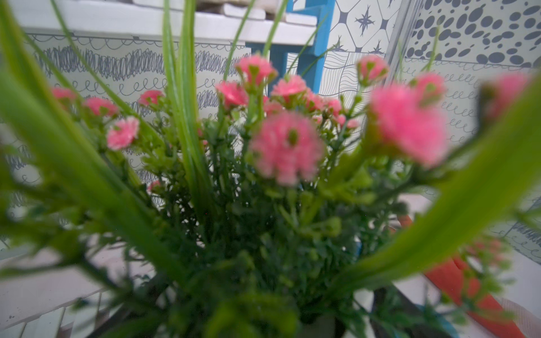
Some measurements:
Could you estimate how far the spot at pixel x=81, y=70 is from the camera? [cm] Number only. 24.9
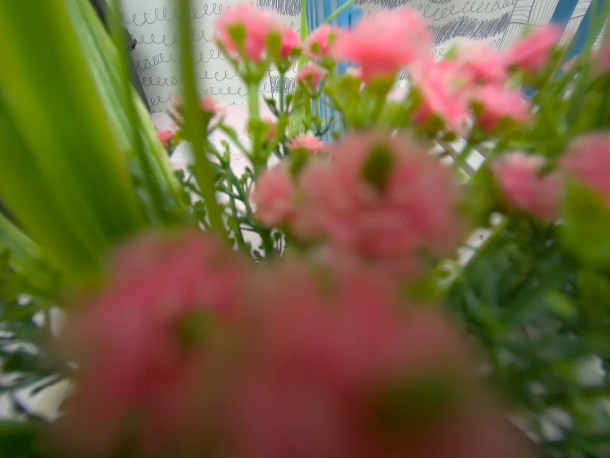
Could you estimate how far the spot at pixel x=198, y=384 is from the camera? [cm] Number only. 5.7
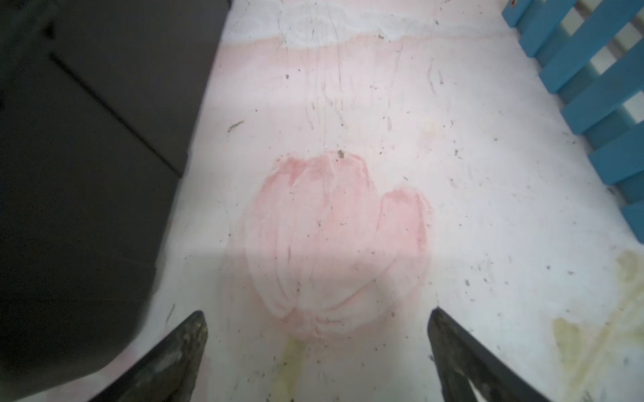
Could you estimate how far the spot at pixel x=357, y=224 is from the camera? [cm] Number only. 13.5
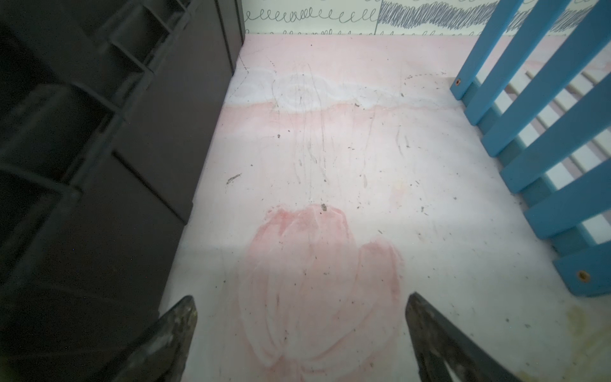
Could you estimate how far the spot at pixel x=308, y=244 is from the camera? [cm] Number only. 15.6
